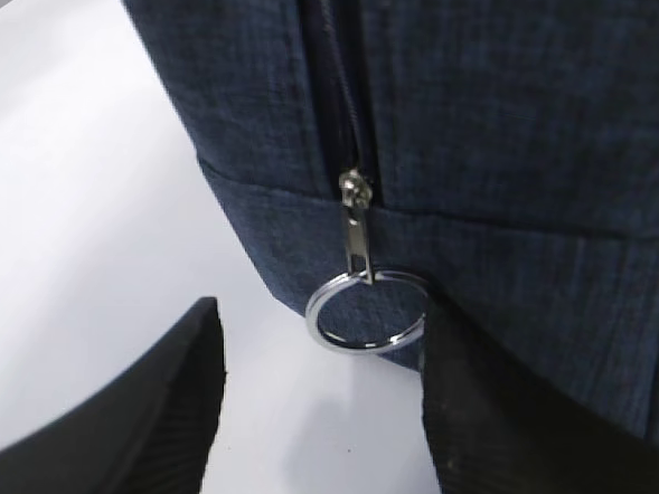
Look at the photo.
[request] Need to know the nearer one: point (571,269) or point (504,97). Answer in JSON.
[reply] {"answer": "point (504,97)"}
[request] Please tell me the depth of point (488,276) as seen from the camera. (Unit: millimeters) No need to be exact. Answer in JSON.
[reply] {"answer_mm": 114}
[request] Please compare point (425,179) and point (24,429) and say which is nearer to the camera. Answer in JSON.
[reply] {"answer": "point (425,179)"}
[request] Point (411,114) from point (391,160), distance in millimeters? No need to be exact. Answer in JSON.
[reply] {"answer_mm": 12}
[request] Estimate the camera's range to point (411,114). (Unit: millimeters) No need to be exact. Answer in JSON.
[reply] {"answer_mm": 90}
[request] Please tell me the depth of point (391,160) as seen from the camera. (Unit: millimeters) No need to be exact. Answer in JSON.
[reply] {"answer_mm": 100}
